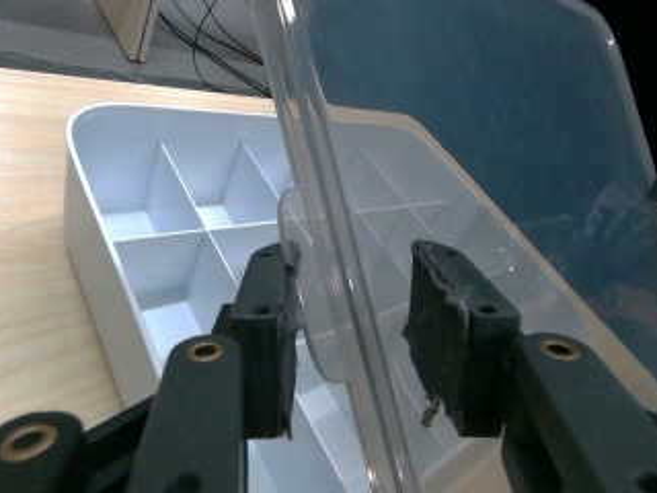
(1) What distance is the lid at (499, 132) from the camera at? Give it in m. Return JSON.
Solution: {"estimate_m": 0.210}
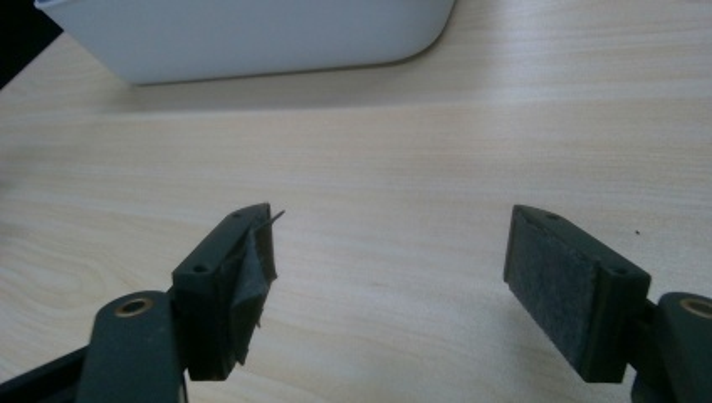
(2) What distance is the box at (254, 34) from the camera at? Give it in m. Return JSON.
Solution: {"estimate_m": 0.226}
